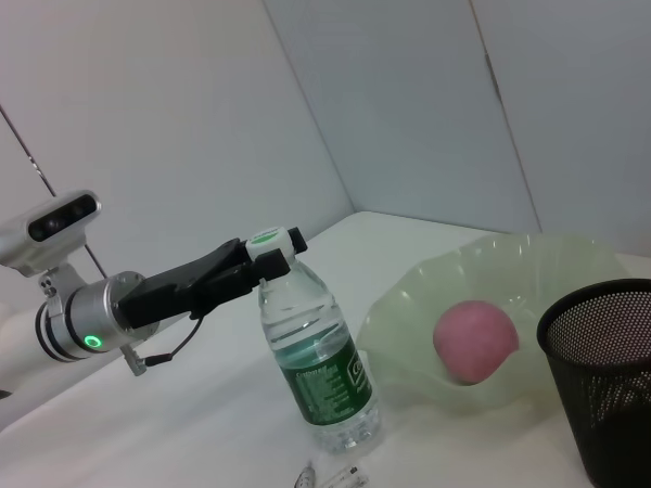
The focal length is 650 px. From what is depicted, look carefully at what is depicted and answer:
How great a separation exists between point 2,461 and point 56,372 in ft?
0.459

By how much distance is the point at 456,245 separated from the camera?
2.549 feet

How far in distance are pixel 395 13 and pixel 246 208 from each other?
377 mm

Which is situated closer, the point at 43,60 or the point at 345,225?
the point at 43,60

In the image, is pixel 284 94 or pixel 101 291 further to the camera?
pixel 284 94

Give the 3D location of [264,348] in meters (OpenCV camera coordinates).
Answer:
(-0.069, 0.119, 0.742)

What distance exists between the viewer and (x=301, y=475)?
507 millimetres

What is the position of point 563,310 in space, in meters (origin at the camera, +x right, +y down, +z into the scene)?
(0.142, 0.040, 0.395)

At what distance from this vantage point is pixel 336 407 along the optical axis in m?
0.496

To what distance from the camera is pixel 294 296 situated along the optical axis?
1.575 ft

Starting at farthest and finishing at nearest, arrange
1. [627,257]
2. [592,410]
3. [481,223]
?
[481,223], [627,257], [592,410]

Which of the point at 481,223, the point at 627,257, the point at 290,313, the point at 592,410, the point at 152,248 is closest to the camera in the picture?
the point at 592,410

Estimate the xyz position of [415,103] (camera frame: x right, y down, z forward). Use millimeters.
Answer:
(103, -162, 760)

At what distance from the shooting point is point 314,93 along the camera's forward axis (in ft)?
3.122

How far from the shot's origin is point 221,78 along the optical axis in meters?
0.919

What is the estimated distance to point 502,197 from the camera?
719 mm

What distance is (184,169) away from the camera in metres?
0.914

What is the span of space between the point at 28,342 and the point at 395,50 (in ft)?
1.578

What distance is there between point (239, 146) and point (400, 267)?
0.316m

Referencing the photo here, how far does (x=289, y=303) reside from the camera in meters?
0.480

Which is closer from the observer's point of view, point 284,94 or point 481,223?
point 481,223

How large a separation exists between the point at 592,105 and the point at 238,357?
450 mm

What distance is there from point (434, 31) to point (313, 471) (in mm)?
438
